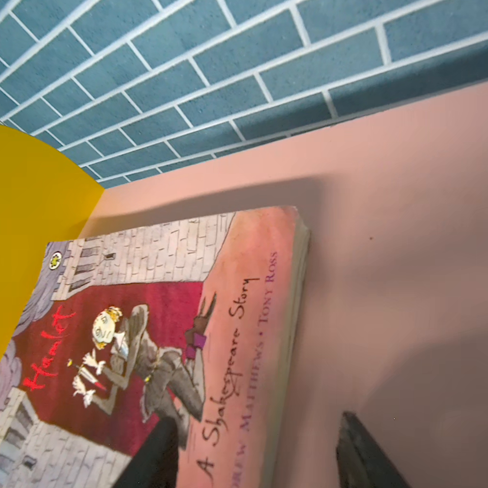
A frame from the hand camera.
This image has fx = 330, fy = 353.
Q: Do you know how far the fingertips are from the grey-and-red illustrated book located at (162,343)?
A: around 2.6 in
